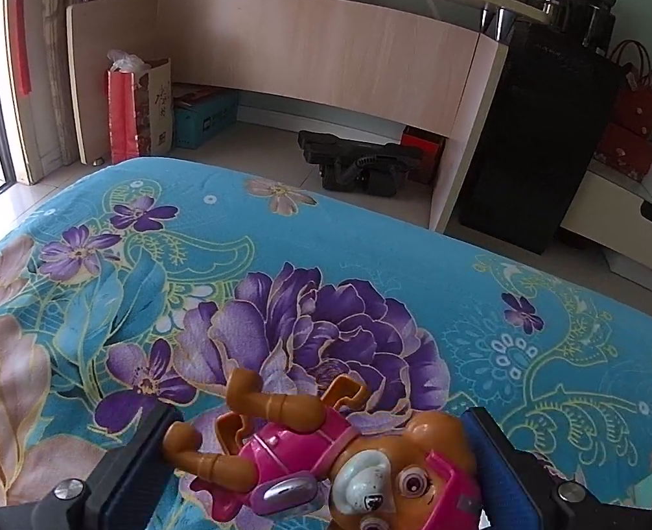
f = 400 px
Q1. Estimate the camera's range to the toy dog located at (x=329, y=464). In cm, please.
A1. 8.7

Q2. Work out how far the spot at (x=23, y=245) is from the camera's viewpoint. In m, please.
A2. 0.292

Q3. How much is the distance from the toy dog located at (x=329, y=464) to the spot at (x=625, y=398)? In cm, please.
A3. 33.8

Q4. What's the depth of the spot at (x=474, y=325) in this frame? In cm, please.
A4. 31.2

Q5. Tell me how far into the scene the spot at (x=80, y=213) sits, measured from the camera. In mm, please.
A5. 344

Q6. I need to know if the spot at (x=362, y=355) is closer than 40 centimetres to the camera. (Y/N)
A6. Y

